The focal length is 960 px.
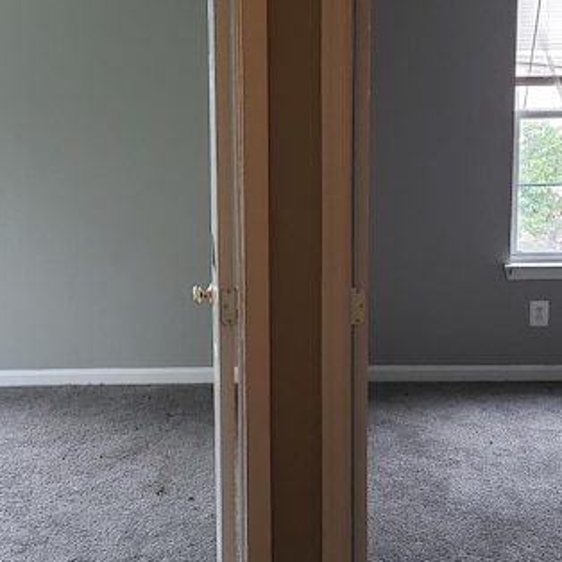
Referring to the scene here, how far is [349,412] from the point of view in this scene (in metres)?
2.11

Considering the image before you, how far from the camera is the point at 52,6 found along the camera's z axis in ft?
14.6

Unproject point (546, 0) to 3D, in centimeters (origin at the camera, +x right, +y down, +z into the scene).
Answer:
(128, -135, 453)

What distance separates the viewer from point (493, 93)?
4.57 m

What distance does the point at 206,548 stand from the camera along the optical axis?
3171mm

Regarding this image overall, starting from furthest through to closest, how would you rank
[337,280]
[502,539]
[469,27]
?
[469,27], [502,539], [337,280]

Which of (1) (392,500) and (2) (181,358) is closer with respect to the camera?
(1) (392,500)

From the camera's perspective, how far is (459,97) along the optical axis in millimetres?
4566

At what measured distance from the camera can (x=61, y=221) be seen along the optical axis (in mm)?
4665

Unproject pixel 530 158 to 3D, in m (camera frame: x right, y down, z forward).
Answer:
(1.23, -0.61, 4.69)

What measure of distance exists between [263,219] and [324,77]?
1.04 ft

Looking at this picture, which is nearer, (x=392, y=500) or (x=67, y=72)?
(x=392, y=500)

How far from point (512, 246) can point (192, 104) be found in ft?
5.68

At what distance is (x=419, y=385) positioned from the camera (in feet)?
15.6

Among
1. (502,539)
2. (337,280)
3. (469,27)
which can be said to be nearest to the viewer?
(337,280)

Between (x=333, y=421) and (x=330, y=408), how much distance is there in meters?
0.03

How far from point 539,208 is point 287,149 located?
10.0 ft

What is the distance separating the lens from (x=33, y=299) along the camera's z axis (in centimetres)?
472

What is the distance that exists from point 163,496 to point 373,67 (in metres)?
2.23

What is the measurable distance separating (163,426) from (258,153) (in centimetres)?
250

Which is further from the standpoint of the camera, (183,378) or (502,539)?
(183,378)

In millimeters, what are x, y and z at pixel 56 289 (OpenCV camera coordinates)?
(-1104, 37, 4716)

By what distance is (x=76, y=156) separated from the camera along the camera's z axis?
4.61m
